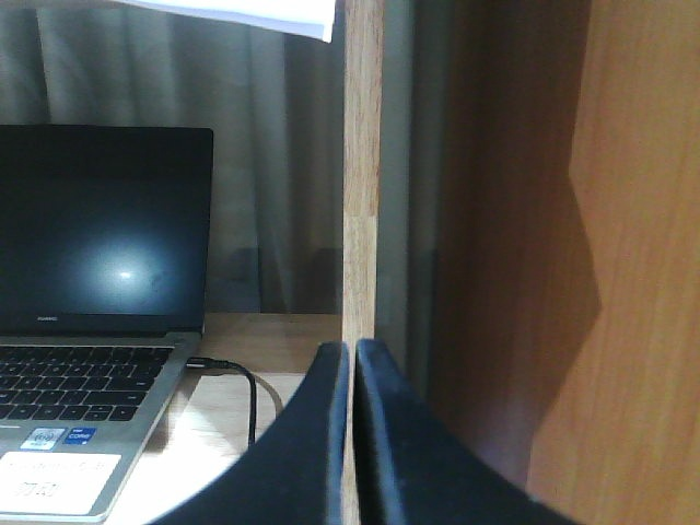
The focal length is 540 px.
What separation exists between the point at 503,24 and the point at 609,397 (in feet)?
1.138

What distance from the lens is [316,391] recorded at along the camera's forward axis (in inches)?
3.65

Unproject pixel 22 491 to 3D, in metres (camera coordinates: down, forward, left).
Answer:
(0.157, 0.343, 0.208)

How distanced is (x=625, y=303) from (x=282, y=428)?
29.9 cm

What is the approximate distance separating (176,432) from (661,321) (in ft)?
1.122

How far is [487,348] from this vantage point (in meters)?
0.569

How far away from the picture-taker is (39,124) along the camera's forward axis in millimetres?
622

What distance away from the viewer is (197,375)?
0.492m

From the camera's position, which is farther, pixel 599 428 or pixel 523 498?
pixel 599 428

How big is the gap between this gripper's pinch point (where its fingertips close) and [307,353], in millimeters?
429

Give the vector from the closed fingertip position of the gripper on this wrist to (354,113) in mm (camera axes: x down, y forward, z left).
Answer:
(-93, 140, -1)

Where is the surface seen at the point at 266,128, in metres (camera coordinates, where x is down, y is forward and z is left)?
(-0.139, 0.648, 0.102)

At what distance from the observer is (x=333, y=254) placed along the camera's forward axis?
0.732 metres

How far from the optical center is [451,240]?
2.257ft

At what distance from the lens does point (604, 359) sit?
0.340m

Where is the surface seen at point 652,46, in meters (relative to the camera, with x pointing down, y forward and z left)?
(-0.108, 0.299, -0.165)

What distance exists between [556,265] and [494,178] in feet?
0.456

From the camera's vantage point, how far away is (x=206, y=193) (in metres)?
0.566

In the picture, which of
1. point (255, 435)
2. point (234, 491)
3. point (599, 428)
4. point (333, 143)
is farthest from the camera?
point (333, 143)

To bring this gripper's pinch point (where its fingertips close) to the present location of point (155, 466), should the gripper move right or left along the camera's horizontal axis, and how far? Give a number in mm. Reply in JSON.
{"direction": "left", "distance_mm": 138}

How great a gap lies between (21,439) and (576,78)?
1.519ft

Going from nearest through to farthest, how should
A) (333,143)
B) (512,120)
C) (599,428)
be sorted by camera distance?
1. (599,428)
2. (512,120)
3. (333,143)

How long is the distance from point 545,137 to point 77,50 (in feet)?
1.688

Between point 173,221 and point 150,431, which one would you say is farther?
point 173,221

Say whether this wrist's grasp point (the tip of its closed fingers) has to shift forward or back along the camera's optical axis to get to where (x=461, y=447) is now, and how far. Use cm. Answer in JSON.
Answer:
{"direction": "back", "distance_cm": 4.3}

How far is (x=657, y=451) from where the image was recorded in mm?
319

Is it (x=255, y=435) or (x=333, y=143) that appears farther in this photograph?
(x=333, y=143)
